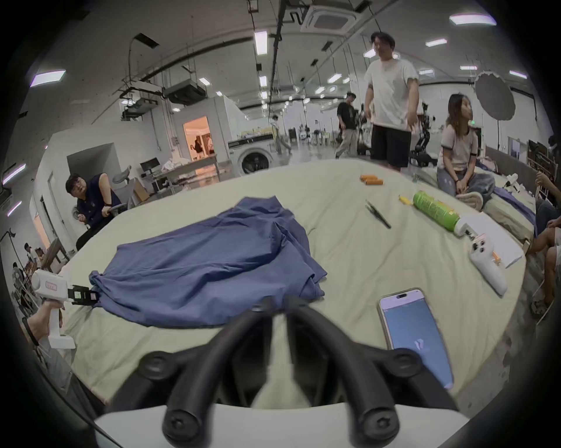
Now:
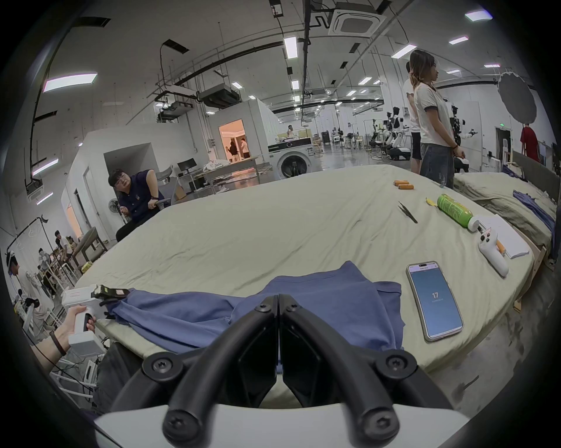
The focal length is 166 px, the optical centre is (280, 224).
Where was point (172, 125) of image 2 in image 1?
[136, 123]
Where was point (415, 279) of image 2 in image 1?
[391, 319]
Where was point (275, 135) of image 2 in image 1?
[240, 132]
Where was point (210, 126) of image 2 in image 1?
[175, 123]
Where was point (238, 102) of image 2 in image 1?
[204, 98]
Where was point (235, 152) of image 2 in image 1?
[200, 150]
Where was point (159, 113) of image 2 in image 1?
[124, 111]
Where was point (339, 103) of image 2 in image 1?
[307, 100]
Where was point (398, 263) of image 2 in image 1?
[366, 291]
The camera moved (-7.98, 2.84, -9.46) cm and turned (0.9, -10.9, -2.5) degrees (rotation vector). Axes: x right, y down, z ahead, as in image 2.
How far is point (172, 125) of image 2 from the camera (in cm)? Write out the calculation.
Match in image 1: (136, 123)
Lens distortion: too large to triangulate
Depth ~ 491.3 cm
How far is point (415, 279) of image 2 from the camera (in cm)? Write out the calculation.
Match in image 1: (391, 319)
Lens distortion: too large to triangulate
Depth ~ 21.8 cm
